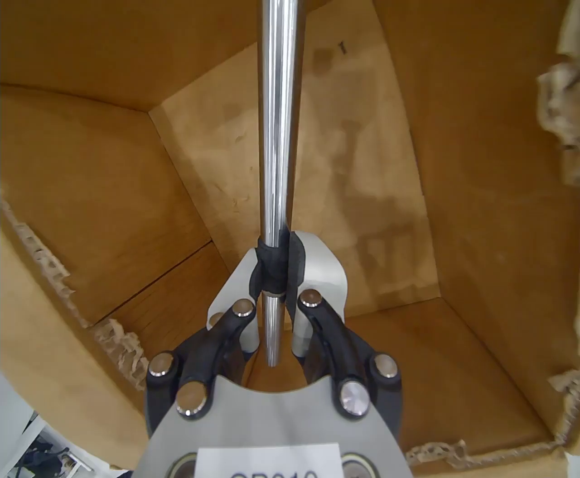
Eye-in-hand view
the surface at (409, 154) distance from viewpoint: 188 mm
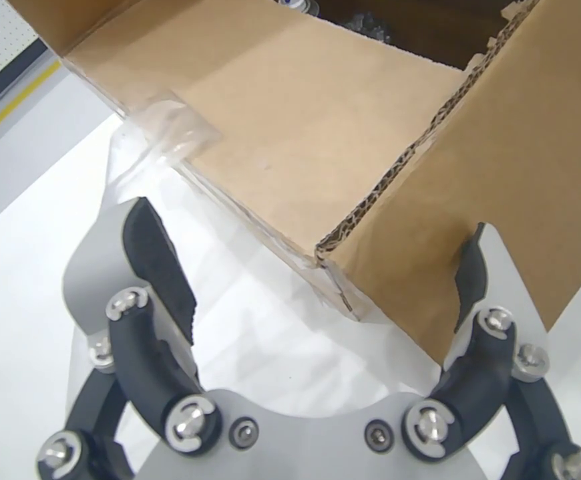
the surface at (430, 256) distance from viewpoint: 111 mm
